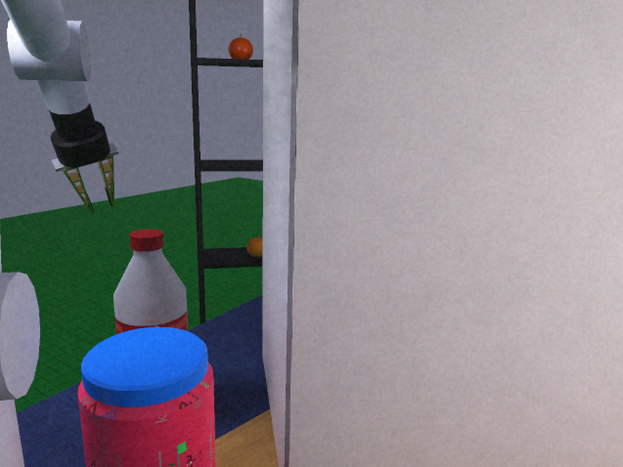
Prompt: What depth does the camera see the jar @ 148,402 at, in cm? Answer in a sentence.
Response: In camera coordinates, the jar @ 148,402 has a depth of 29.3 centimeters.

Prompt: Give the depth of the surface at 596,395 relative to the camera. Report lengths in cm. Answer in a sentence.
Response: The z-distance from the camera to the surface at 596,395 is 41.8 centimeters.

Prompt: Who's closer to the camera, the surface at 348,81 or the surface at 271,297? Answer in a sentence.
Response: When the surface at 348,81 and the surface at 271,297 are compared by distance to the camera, the closer is the surface at 348,81.

